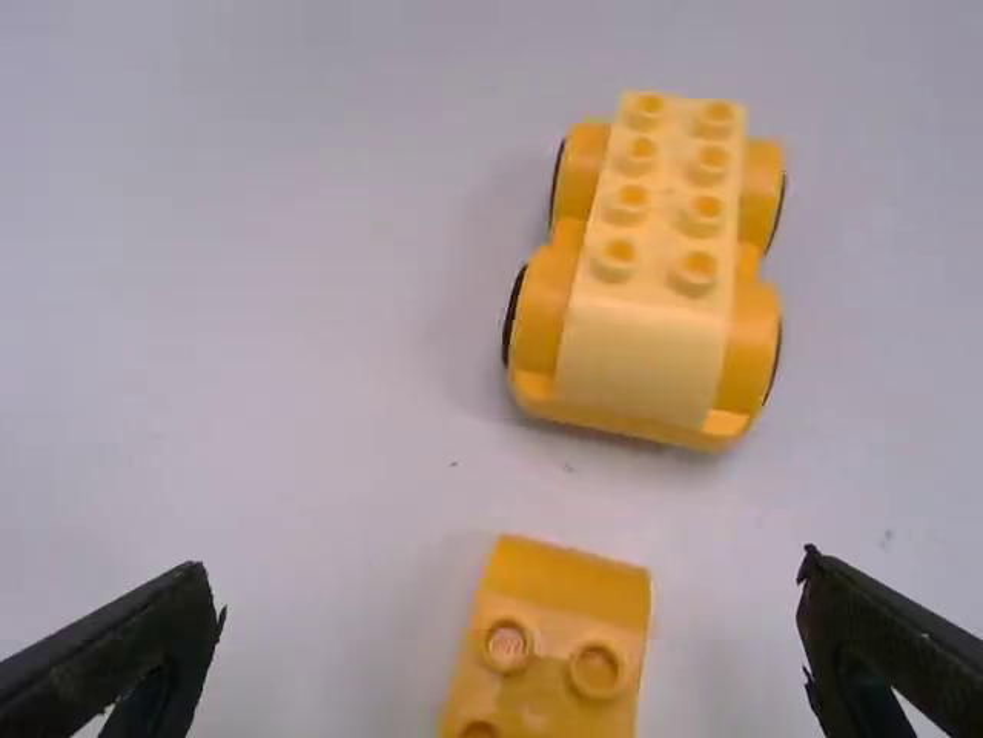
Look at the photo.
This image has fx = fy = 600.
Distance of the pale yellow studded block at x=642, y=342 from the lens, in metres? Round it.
about 0.12 metres
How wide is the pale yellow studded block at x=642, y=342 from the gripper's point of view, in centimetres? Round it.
about 3 centimetres
